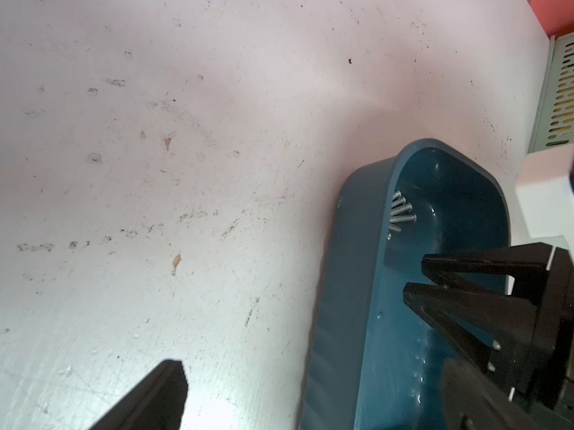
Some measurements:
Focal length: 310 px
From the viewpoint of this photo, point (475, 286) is 8.4 inches away.
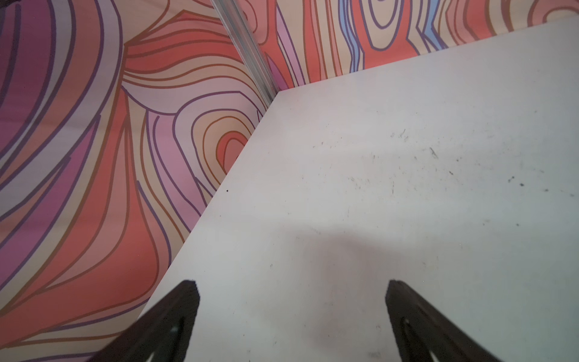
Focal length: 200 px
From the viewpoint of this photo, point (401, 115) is 10.7 inches away.
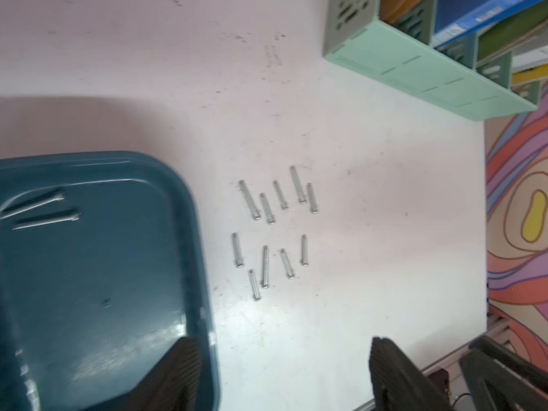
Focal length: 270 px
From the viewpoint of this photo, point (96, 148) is 9.7 inches away.
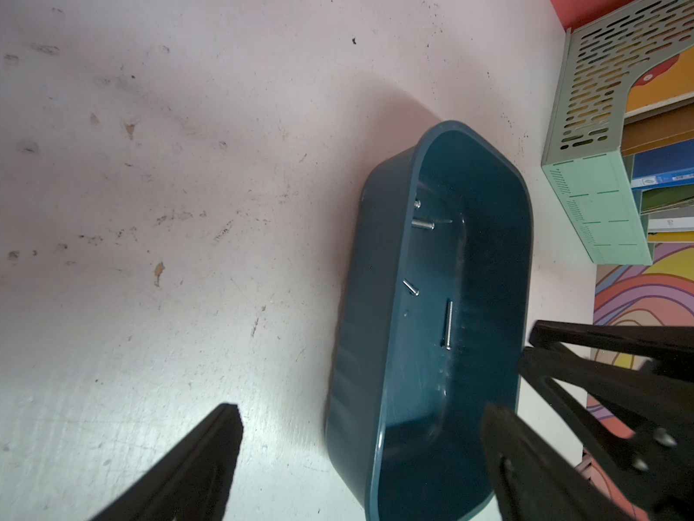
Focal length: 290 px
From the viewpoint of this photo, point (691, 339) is 5.8 inches away.
